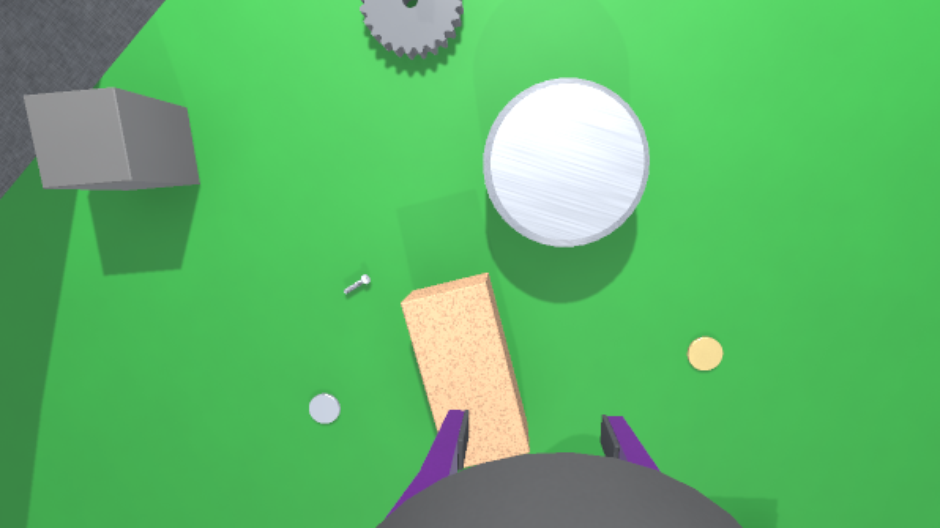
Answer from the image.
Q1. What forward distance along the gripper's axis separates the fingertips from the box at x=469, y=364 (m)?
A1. 0.076 metres

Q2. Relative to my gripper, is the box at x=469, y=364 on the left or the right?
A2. left

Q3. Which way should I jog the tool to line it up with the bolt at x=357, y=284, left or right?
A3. left

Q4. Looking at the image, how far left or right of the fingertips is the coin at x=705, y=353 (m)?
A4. right: 0.110 metres

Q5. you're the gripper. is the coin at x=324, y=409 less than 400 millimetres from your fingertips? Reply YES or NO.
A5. YES

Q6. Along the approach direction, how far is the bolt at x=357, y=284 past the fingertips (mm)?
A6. 102 millimetres

